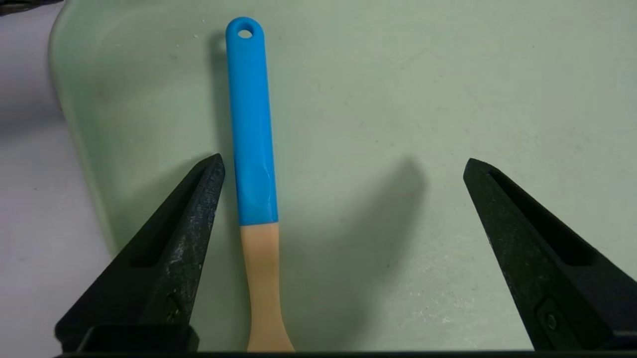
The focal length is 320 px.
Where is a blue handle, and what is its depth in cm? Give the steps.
Location: (246, 48)
Edges: (232, 122), (270, 119)
Size in the image = √((270 − 232)² + (122 − 119)²) = 38 px
Physical size ≈ 1.4 cm
Distance = focal length × physical size / size in the image = 320 × 1.4 / 38 = 11.8 cm
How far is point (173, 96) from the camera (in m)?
0.128
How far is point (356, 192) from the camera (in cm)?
13.9
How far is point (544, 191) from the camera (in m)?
0.157
